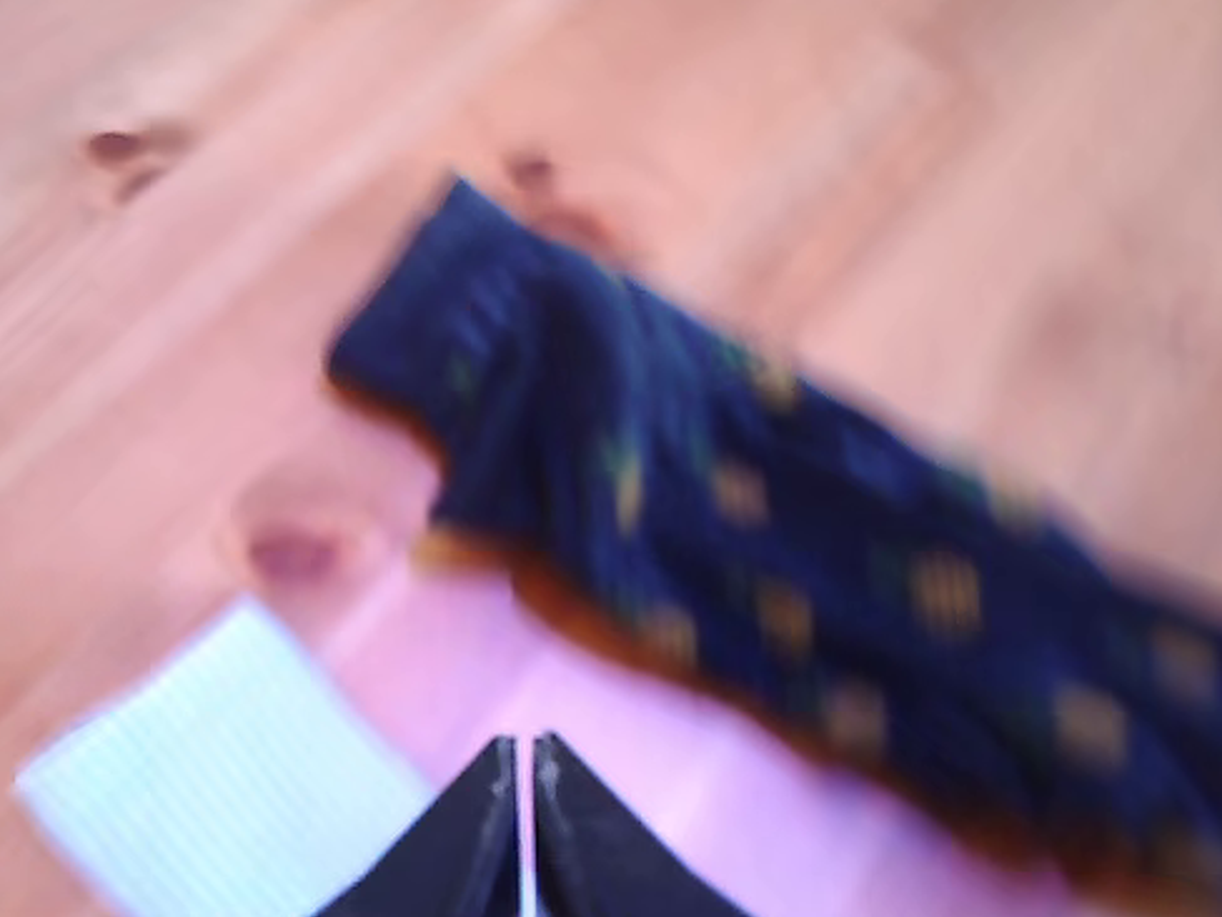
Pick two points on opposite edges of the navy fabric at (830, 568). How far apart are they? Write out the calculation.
Actual size ≈ 7.7 cm
Edges: (759, 696), (901, 442)
Size in the image = √((901 - 759)² + (696 - 442)²) = 291 px
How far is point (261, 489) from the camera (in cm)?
30.2
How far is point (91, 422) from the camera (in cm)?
30.7
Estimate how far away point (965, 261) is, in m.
0.353
